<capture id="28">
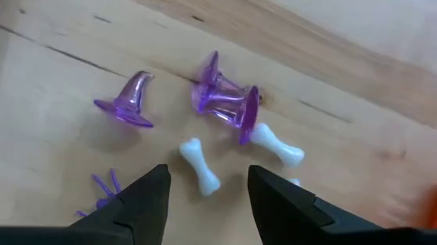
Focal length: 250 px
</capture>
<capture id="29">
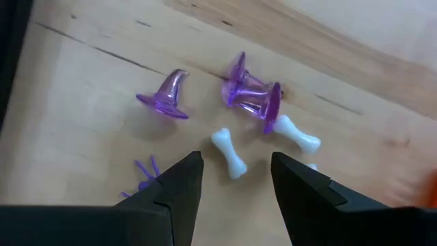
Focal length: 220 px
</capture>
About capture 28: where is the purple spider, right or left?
left
